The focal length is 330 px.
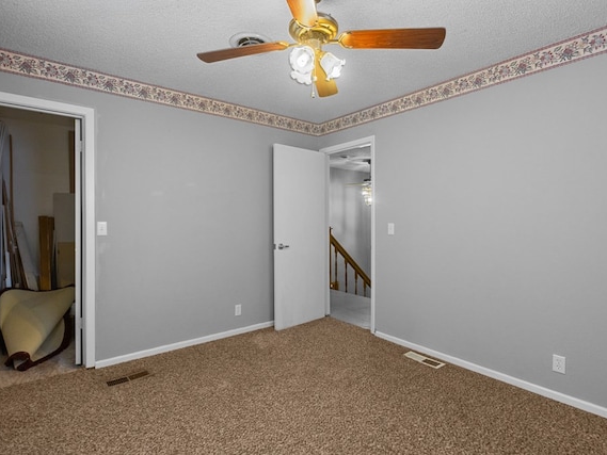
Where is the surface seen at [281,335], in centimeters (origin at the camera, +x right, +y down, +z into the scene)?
(-24, 115, 351)

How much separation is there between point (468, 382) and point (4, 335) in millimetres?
3924

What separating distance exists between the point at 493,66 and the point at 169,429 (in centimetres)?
339

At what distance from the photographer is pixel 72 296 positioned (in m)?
3.51

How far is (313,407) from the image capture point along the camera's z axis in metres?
2.17

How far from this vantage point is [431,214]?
3016 mm

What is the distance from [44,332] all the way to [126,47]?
2.56 m

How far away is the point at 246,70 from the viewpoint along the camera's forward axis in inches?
103

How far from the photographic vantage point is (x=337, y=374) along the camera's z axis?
2.63 m

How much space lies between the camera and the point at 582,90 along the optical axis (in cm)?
216

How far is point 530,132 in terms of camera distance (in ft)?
7.85

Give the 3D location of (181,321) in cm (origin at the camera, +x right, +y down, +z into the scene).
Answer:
(-117, 90, 317)

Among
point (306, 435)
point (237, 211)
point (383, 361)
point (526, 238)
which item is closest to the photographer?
point (306, 435)

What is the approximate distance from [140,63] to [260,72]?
2.99 feet

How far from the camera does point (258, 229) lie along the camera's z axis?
12.1 ft

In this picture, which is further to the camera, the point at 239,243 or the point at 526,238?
the point at 239,243

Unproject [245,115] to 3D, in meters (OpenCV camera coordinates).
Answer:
(-0.62, -1.20, 3.54)

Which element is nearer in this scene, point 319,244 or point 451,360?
point 451,360

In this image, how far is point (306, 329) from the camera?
12.1 feet

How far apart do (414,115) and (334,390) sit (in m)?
2.50

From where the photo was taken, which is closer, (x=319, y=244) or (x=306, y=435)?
(x=306, y=435)

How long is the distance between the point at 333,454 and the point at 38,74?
3250 millimetres

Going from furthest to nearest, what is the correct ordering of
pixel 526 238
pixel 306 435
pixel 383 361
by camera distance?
pixel 383 361 → pixel 526 238 → pixel 306 435
